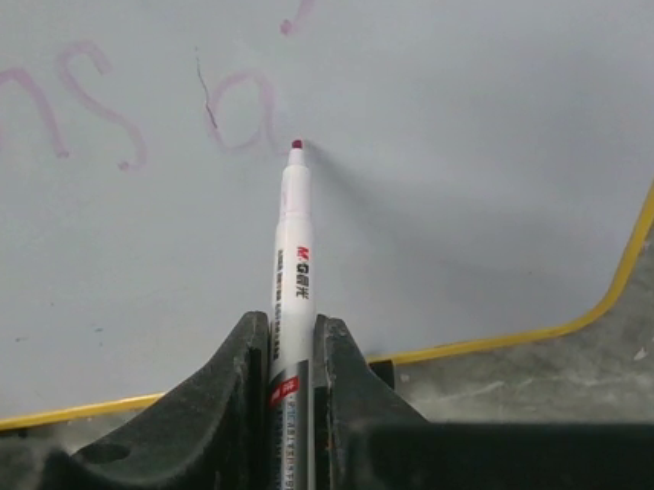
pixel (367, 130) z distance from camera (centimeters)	20
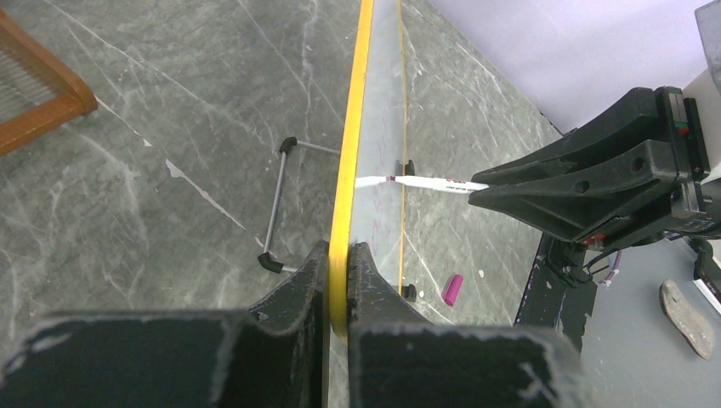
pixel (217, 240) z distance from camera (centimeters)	34
